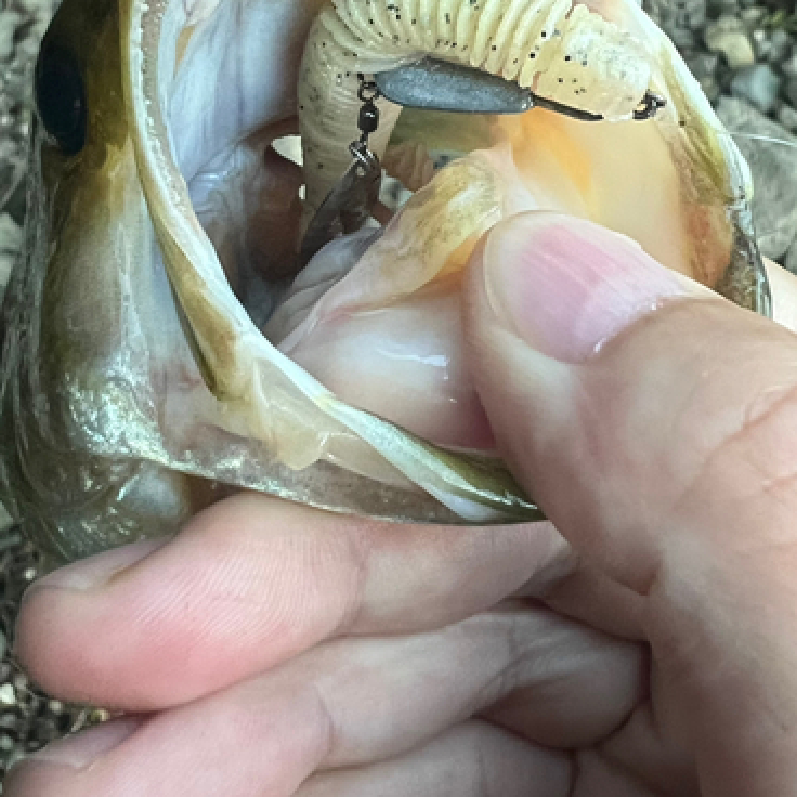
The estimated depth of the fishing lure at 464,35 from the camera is 20.3 centimetres.
